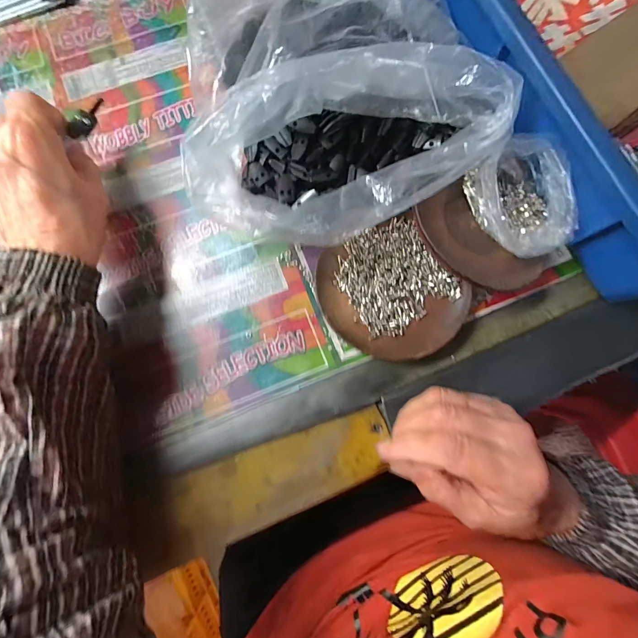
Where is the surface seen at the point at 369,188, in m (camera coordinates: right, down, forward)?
(0.037, -0.094, 0.243)

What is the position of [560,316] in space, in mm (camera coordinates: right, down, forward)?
(195, -3, 279)

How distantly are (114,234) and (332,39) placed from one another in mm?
223

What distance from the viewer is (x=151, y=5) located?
0.308 m

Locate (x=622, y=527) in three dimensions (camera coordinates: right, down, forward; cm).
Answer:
(20.1, 13.7, 24.0)

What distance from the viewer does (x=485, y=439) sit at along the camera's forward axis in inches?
7.73

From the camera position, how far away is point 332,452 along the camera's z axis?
26.3 cm

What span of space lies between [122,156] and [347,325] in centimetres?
24.1

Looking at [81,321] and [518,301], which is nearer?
[81,321]

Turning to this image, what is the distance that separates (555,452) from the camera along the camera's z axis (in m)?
0.882

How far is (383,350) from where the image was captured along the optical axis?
0.846ft

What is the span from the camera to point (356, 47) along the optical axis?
0.236 metres

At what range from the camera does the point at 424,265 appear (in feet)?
0.877

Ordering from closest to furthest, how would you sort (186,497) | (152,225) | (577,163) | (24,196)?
1. (24,196)
2. (577,163)
3. (186,497)
4. (152,225)

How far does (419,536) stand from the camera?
0.316m

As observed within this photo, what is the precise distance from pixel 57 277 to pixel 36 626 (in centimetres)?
16.9

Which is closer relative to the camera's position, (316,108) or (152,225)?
(316,108)

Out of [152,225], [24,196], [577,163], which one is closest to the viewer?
[24,196]

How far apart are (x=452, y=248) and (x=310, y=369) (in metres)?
0.138

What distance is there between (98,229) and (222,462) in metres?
0.182

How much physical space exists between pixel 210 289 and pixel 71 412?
120 millimetres

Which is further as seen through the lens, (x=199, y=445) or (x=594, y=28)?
(x=594, y=28)

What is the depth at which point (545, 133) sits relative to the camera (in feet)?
0.774
